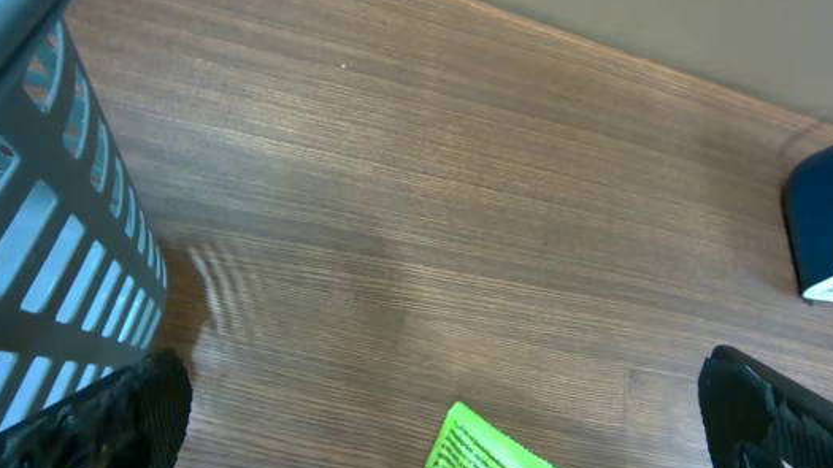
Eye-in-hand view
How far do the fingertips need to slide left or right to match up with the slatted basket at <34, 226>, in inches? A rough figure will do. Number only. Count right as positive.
-4

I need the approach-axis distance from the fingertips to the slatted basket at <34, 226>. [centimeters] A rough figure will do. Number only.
4

